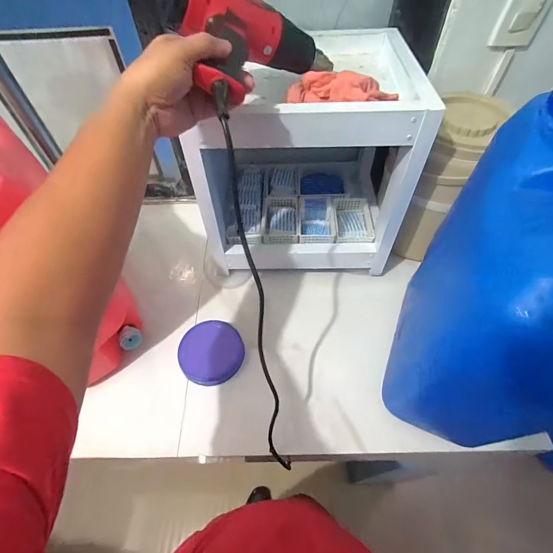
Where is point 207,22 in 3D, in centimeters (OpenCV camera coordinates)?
(-8.4, -30.6, 38.5)

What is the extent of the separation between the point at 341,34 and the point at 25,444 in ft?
2.359

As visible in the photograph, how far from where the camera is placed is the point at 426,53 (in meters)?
0.596

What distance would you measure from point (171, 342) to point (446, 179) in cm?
57.5

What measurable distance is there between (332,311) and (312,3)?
58.4 cm

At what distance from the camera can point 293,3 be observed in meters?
0.589

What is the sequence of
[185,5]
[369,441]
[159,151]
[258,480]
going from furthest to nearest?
[258,480]
[159,151]
[369,441]
[185,5]

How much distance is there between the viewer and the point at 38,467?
0.613 feet

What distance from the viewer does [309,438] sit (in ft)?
1.713

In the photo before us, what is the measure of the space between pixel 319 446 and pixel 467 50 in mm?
739

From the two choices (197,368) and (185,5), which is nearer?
(185,5)

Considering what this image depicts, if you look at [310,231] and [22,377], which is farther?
[310,231]

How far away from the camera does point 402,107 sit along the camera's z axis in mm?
419

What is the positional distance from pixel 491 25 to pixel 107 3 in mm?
716

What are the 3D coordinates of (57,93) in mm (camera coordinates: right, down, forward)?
(-452, -378, 655)

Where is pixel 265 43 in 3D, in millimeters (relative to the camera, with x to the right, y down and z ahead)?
(-15, -318, 438)

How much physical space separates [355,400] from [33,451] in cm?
47.9

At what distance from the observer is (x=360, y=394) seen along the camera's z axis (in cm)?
56.2

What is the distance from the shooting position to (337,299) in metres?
0.676

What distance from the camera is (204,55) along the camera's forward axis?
32.3 centimetres

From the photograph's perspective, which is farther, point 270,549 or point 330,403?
point 330,403

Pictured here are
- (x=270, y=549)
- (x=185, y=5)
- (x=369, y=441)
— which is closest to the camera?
(x=270, y=549)

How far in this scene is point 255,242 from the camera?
65.5cm
